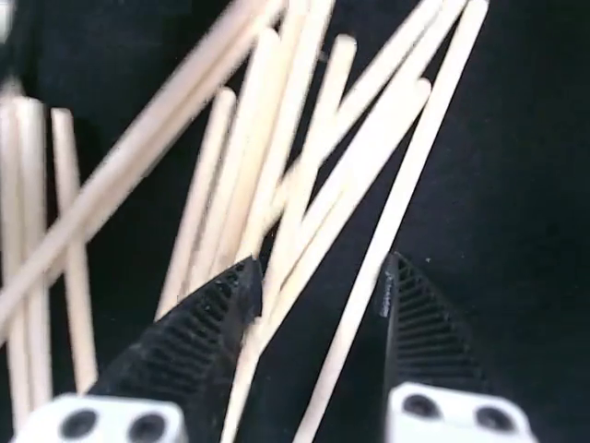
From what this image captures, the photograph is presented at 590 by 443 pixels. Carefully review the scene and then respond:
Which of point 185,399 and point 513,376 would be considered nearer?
point 185,399

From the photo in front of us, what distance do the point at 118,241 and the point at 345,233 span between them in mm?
70

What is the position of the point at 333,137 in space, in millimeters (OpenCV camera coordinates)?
(13, -23, 121)

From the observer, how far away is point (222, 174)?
121mm

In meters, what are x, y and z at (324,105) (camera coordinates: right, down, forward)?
(0.010, -0.031, 0.117)

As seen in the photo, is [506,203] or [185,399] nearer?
[185,399]

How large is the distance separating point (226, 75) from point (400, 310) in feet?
0.260

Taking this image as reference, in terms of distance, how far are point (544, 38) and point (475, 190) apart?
1.82 inches

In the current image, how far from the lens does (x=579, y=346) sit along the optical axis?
135mm

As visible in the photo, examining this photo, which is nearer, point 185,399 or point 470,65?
point 185,399

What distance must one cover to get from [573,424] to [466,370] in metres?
0.090

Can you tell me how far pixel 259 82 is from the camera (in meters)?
0.115

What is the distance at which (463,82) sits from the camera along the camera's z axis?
4.74 inches

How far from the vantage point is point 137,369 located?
0.086 meters

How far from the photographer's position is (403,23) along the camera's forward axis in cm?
11.7

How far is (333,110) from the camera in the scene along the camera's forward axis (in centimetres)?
11.8

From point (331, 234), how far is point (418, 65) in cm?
5.4

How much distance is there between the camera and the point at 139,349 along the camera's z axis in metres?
0.091

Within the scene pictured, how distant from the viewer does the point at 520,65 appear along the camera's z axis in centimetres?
12.0

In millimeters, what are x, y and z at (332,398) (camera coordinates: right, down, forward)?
(14, 60, 138)

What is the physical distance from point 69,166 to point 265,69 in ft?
0.211
